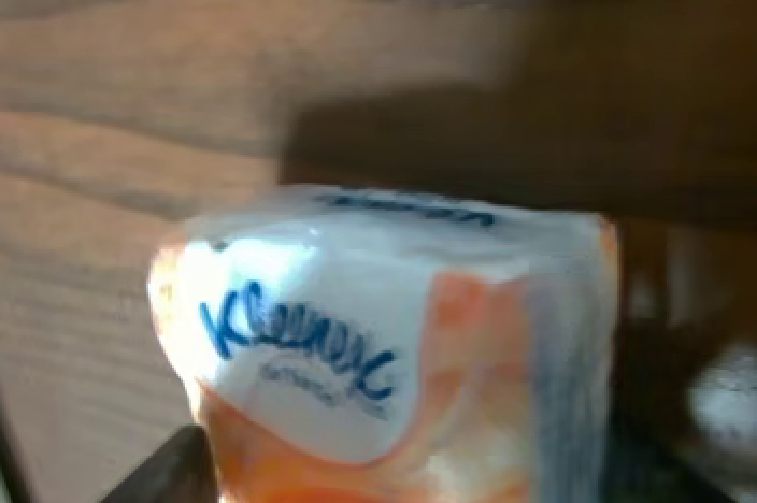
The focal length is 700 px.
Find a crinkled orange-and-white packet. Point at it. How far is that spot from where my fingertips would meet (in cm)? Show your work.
Where the fingertips would meet: at (383, 476), depth ≈ 9.5 cm
Crinkled orange-and-white packet: at (383, 319), depth ≈ 6.9 cm
Ahead = object depth - fingertip depth = 6.9 - 9.5 = -2.6 cm
Right of the fingertips ≈ 0.0 cm
Down from the fingertips ≈ -2.5 cm
Total distance = sqrt(ahead^2 + right^2 + down^2) = sqrt((-2.6)^2 + 0.0^2 + (-2.5)^2) = 3.6 cm
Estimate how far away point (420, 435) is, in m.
0.07
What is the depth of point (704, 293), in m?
0.08
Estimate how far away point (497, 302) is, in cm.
6.6
